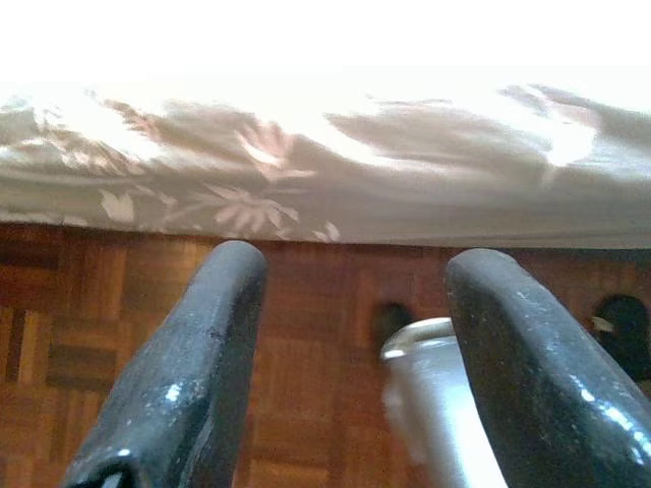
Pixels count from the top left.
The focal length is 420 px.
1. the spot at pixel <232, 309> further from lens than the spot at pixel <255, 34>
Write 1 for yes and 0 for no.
0
